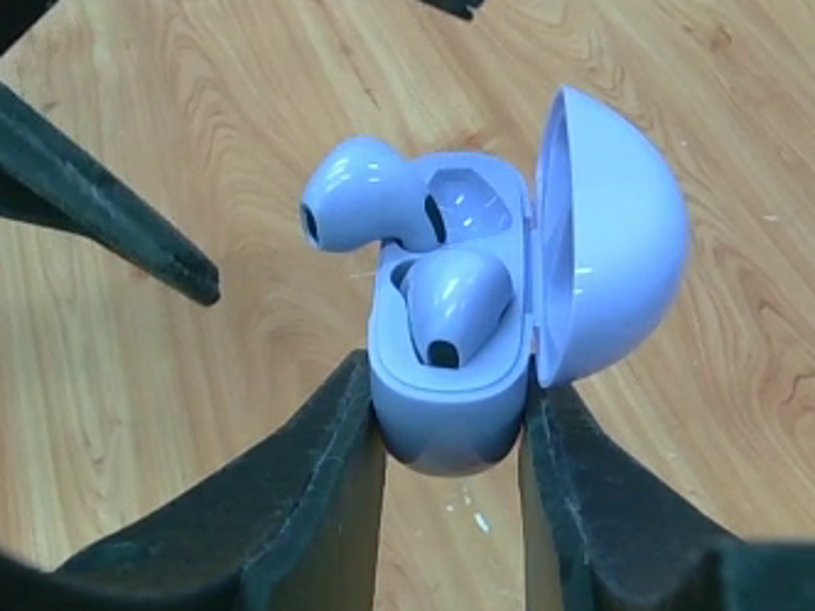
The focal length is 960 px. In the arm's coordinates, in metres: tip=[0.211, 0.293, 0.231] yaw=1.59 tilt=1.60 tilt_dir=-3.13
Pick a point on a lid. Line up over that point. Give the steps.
Lid: at (610, 199)
Where the gripper would land: (454, 379)
Gap right in the picture ≈ 0.017 m
Gap up in the picture ≈ -0.004 m
Picture right, in the arm's axes = (cos(yaw), sin(yaw)) = (cos(1.59), sin(1.59)) = (-0.019, 1.000)
Picture up, in the arm's axes = (-sin(yaw), cos(yaw)) = (-1.000, -0.019)
Move = gap right · picture right + gap up · picture up = 0.017 · (-0.019, 1.000) + (-0.004) · (-1.000, -0.019) = (0.004, 0.017) m
New position = tip + move = (0.211, 0.293) + (0.004, 0.017) = (0.215, 0.310) m
Distance to move = √(0.004² + 0.017²) = 0.017 m
Already lined up (within 0.02 m)? 0.017 < 0.02, so yes
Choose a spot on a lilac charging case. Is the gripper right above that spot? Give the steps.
Lilac charging case: at (592, 249)
Where the gripper would land: (454, 379)
Gap right in the picture ≈ 0.015 m
Gap up in the picture ≈ -0.011 m, ignoring height (the point only appears above the landing spot because of the viewpoint)
Picture right, in the arm's axes = (cos(yaw), sin(yaw)) = (cos(1.59), sin(1.59)) = (-0.019, 1.000)
Picture up, in the arm's axes = (-sin(yaw), cos(yaw)) = (-1.000, -0.019)
Move = gap right · picture right + gap up · picture up = 0.015 · (-0.019, 1.000) + (-0.011) · (-1.000, -0.019) = (0.011, 0.015) m
New position = tip + move = (0.211, 0.293) + (0.011, 0.015) = (0.222, 0.308) m
Distance to move = √(0.011² + 0.015²) = 0.019 m
Lined up (within 0.02 m)? 0.019 < 0.02, so yes
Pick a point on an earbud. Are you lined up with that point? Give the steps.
Earbud: at (364, 197)
Where the gripper would land: (454, 379)
Gap right in the picture ≈ -0.013 m
Gap up in the picture ≈ 0.004 m
Picture right, in the arm's axes = (cos(yaw), sin(yaw)) = (cos(1.59), sin(1.59)) = (-0.019, 1.000)
Picture up, in the arm's axes = (-sin(yaw), cos(yaw)) = (-1.000, -0.019)
Move = gap right · picture right + gap up · picture up = -0.013 · (-0.019, 1.000) + 0.004 · (-1.000, -0.019) = (-0.004, -0.013) m
New position = tip + move = (0.211, 0.293) + (-0.004, -0.013) = (0.207, 0.280) m
Distance to move = √((-0.004)² + (-0.013)²) = 0.014 m
Lined up (within 0.02 m)? 0.014 < 0.02, so yes
